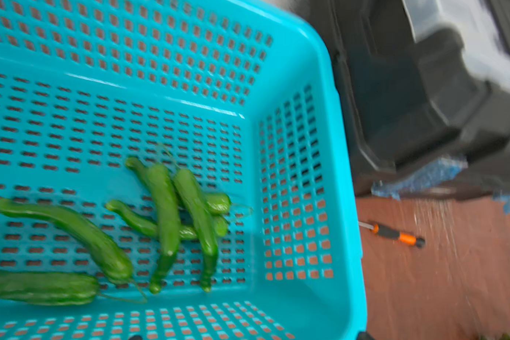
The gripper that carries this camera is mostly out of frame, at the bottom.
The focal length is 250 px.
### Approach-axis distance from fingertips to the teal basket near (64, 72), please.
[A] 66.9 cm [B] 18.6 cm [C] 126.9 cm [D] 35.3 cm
B

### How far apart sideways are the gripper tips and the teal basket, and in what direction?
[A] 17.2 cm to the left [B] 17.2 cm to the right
A

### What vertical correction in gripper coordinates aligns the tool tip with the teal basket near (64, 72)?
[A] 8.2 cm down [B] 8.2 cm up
B

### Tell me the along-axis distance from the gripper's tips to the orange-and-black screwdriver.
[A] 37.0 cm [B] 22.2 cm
B

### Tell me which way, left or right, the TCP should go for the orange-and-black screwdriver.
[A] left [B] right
B

